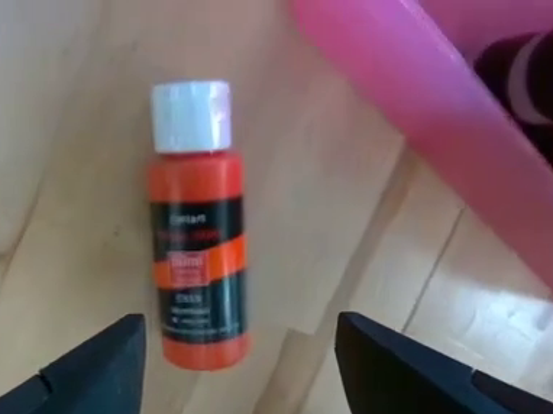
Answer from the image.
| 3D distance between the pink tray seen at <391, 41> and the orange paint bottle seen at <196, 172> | 7.0 centimetres |
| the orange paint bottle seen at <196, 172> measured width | 3.1 centimetres |
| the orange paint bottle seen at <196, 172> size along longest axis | 9.8 centimetres |
